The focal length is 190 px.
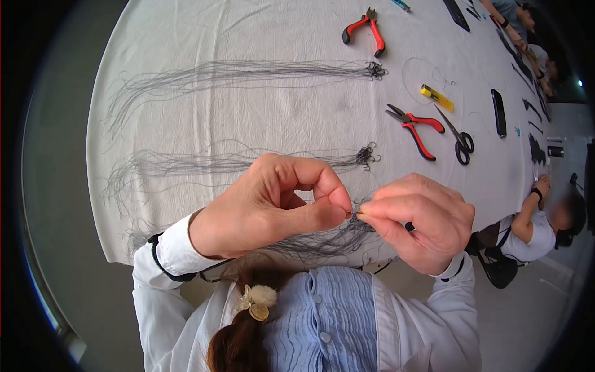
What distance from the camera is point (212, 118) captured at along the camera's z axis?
21.9cm

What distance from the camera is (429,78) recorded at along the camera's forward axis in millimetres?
257

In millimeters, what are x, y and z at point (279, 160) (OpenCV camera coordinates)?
(-21, -19, 128)

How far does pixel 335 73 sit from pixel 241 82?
5.14 inches

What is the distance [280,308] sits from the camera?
0.179m

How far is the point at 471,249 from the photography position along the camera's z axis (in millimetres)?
758

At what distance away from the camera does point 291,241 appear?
26.2 centimetres

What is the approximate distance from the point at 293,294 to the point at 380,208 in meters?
0.154

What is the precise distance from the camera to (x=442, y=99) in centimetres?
26.0

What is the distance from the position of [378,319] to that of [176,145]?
333mm

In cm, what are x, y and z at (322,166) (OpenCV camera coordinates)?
(0.9, -1.5, 13.7)

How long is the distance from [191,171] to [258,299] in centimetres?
18.6

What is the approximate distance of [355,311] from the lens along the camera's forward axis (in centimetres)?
16.7

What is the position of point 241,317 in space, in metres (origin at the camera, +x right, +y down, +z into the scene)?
(-0.063, 0.120, 0.138)

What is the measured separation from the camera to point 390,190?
0.123 meters

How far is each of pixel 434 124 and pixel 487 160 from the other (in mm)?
247

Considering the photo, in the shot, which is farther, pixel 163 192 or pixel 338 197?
pixel 163 192

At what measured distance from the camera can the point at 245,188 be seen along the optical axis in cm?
12.0

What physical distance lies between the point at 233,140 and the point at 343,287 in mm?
231
